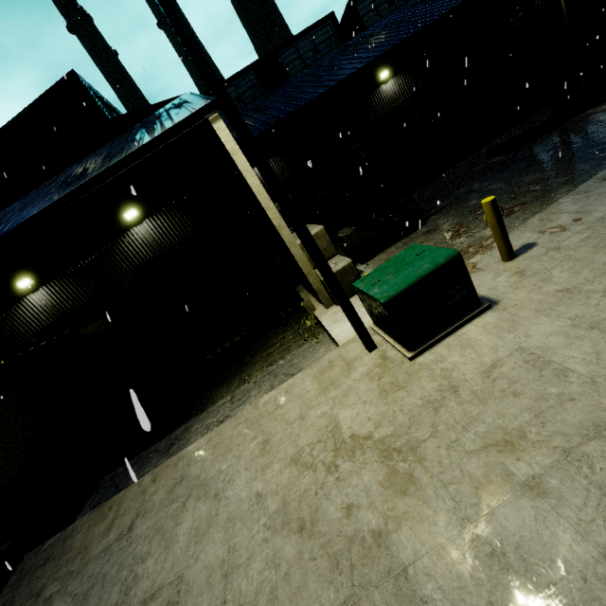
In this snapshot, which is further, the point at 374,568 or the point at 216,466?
the point at 216,466

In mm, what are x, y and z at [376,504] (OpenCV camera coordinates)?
(760, 2083, 3137)

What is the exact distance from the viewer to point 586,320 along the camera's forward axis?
359cm

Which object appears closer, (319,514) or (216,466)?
(319,514)

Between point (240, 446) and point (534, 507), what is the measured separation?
4062 mm

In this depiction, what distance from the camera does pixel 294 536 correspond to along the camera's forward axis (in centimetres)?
333

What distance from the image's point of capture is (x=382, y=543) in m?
2.82

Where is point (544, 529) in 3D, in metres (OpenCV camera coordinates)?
(1.84, 1.72, 2.30)

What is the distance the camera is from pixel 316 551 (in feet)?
10.1

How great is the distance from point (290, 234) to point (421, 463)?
237 inches

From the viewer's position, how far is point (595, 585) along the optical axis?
1.96m

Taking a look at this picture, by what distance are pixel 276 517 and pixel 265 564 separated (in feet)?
1.53

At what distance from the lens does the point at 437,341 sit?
4.62m

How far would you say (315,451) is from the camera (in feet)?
13.7

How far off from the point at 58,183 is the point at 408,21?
1667 cm

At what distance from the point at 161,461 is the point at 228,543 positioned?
4.49m

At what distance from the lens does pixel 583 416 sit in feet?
9.14

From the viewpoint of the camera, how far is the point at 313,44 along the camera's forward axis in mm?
19891

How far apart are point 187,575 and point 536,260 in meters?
6.72

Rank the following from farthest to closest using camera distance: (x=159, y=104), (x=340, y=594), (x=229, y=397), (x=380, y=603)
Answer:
(x=159, y=104), (x=229, y=397), (x=340, y=594), (x=380, y=603)

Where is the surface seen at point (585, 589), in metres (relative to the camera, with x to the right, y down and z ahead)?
(1.84, 1.86, 1.97)

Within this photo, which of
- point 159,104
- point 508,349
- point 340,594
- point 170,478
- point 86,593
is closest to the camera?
point 340,594

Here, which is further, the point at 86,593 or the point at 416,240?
the point at 416,240
